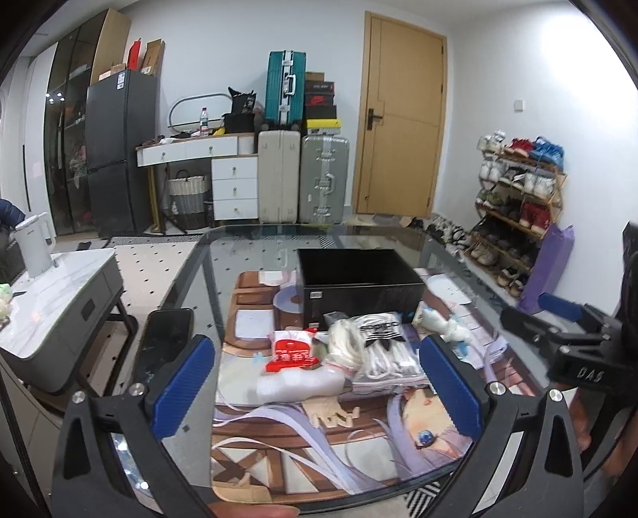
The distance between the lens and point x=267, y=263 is 58.1 cm.
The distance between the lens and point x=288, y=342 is 28.4 cm.
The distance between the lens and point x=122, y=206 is 148.5 cm.
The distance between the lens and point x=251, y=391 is 23.8 cm.
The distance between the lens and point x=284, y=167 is 162.6 cm.
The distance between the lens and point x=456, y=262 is 59.1 cm.
